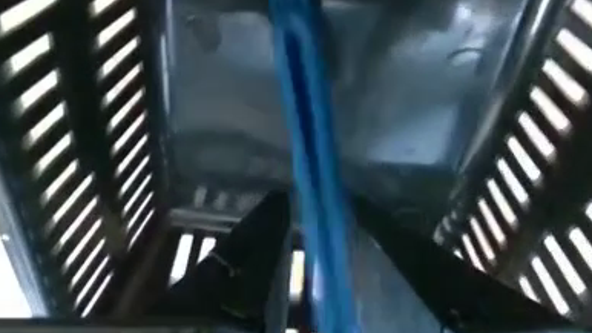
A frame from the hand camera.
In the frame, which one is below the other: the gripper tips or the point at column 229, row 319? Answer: the point at column 229, row 319
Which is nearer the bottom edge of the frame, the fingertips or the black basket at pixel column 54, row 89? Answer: the fingertips
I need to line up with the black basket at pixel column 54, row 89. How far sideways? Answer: 4.9 centimeters to the left
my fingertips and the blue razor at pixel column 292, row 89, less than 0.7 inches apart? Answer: no
